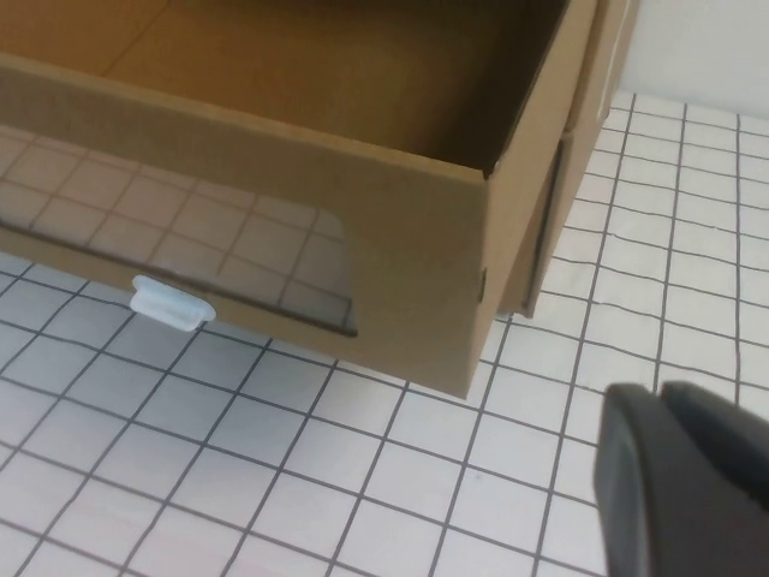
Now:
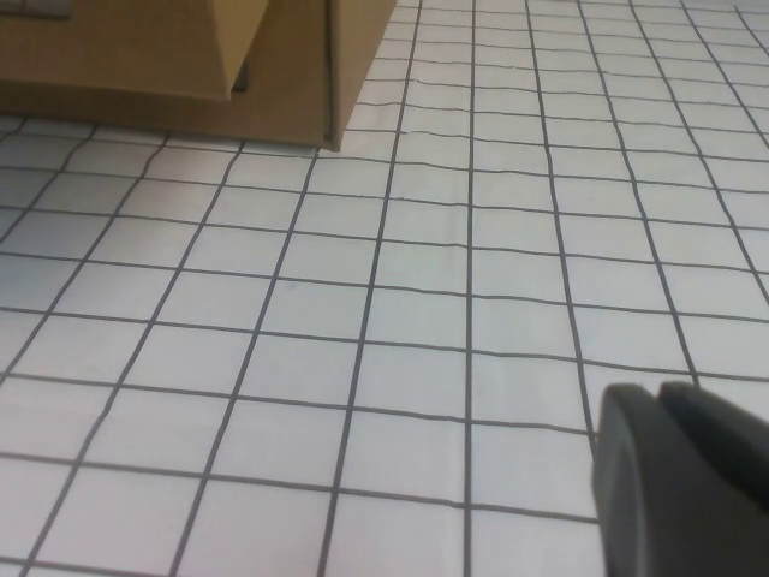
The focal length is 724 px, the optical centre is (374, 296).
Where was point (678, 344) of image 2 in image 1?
out of view
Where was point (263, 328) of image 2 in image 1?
[452, 522]
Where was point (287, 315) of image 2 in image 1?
[474, 512]
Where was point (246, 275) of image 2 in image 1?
[441, 458]
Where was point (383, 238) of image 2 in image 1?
[566, 433]
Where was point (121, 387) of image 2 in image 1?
[335, 565]
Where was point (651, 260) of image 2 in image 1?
out of view
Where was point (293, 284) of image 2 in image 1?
[480, 475]
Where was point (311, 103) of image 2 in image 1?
[515, 281]
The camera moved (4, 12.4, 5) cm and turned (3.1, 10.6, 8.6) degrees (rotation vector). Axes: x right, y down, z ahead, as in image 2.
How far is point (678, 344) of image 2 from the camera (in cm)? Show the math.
Match in image 1: out of view, so can't triangulate
Estimated depth ≈ 32.8 cm
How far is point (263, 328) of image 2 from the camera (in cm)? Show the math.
Match in image 1: (452, 522)
Lens distortion: small
Corrected for the turn = (452, 522) rotated by (-3.1, -10.6, -8.6) degrees = (355, 560)
Parallax in y = 560 − 328 = 232 px
Pixels from centre = 560 − 296 = 264 px
Depth = (focal length × move down − pixels from centre × move ahead) / parallax = (724 × 12.4 − 264 × 5) / 232 = (8977.6 − 1320) / 232 = 7657.6 / 232 = 33.0 cm
